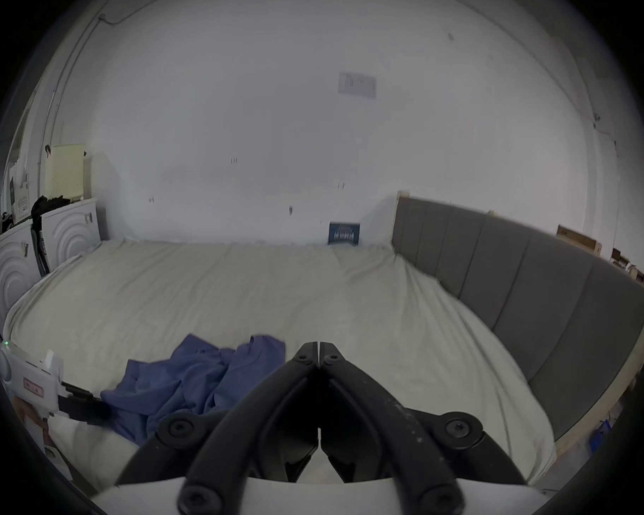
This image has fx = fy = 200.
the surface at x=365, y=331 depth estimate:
0.438 metres
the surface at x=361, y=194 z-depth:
1.099 metres
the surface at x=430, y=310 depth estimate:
0.483 metres
